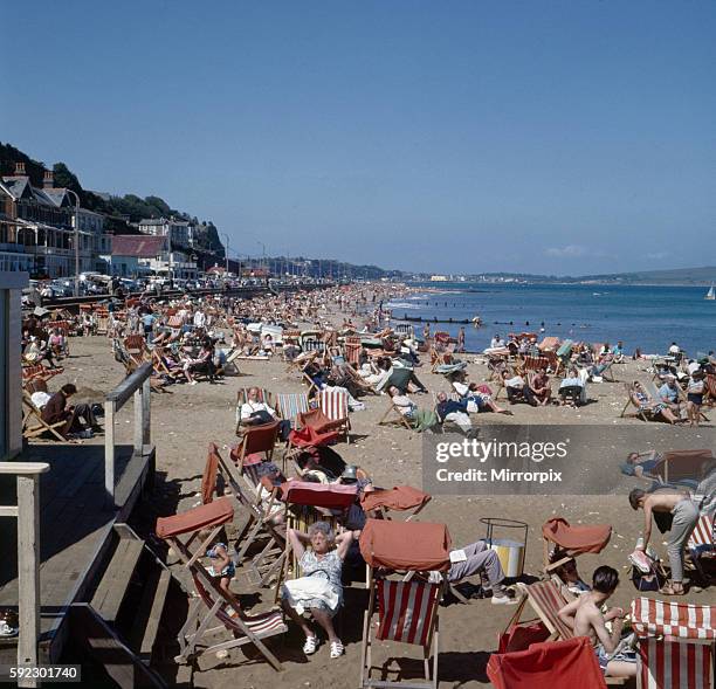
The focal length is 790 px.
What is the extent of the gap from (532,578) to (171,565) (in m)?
2.97

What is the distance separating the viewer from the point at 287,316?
157 feet

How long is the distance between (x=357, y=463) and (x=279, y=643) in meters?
5.00

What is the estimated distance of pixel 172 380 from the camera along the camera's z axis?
642 inches

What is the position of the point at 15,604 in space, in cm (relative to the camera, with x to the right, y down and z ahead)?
(-181, 138, 417)

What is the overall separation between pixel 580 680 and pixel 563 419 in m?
10.6

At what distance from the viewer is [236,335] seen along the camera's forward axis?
26859 mm

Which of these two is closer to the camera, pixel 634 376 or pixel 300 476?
pixel 300 476

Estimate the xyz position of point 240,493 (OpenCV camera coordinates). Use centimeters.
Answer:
(-102, 129, 686)

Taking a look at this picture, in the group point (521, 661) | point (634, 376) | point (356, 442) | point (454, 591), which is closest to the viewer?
point (521, 661)

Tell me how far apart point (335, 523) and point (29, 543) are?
278 centimetres

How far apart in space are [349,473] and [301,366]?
38.8 ft

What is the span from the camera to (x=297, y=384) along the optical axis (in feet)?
57.8

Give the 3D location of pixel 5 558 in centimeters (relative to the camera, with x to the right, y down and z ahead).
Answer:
(-213, 129, 476)

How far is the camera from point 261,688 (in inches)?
186

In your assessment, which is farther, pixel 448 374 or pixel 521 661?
pixel 448 374

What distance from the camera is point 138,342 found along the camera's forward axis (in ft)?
57.1

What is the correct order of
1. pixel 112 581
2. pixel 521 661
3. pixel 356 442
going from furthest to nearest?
pixel 356 442 > pixel 112 581 > pixel 521 661

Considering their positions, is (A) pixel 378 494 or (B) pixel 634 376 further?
(B) pixel 634 376

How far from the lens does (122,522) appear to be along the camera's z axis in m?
5.96

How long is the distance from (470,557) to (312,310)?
5393 cm

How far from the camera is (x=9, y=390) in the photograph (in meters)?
6.91

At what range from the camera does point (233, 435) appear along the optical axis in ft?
37.6
